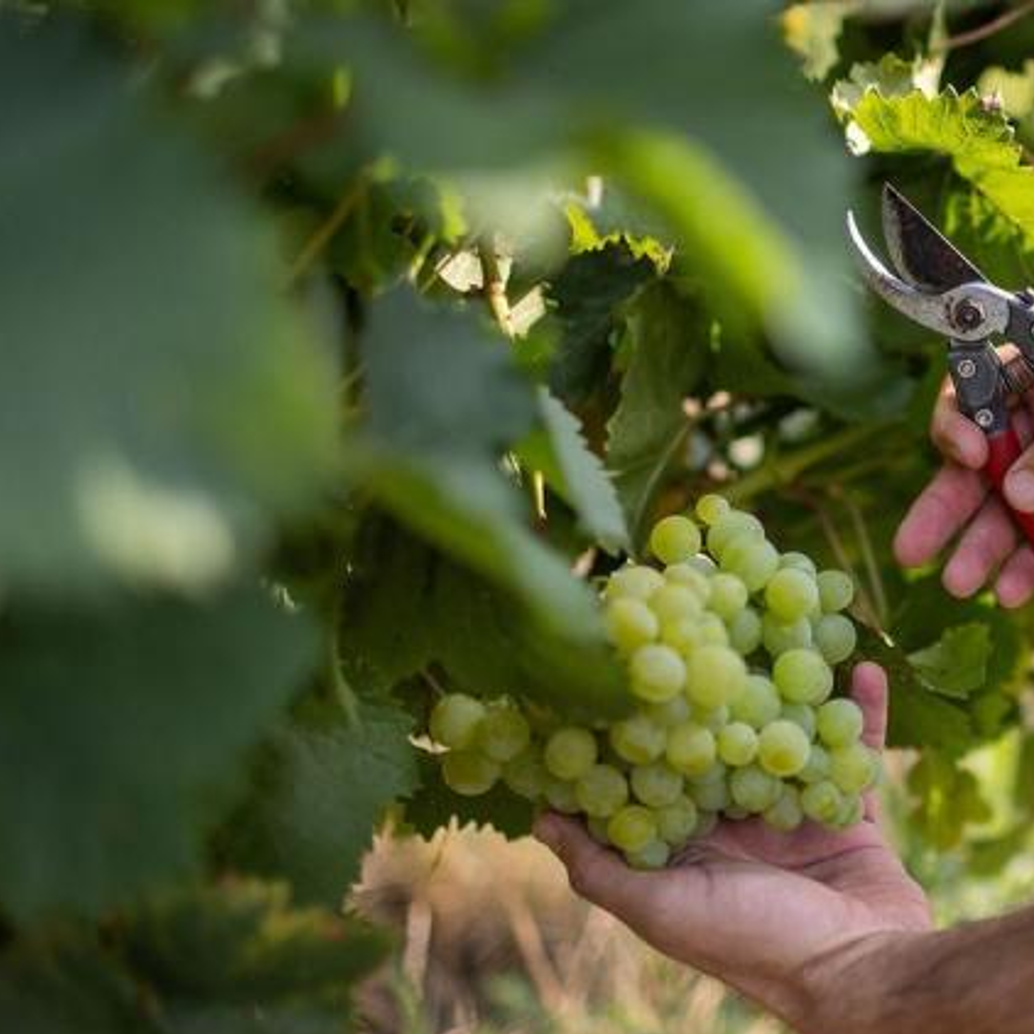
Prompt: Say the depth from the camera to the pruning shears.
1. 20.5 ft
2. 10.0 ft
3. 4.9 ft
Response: 3

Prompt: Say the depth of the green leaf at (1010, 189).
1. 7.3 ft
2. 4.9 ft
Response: 2

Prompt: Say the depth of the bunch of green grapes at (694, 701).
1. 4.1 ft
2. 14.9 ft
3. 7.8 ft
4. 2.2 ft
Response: 1

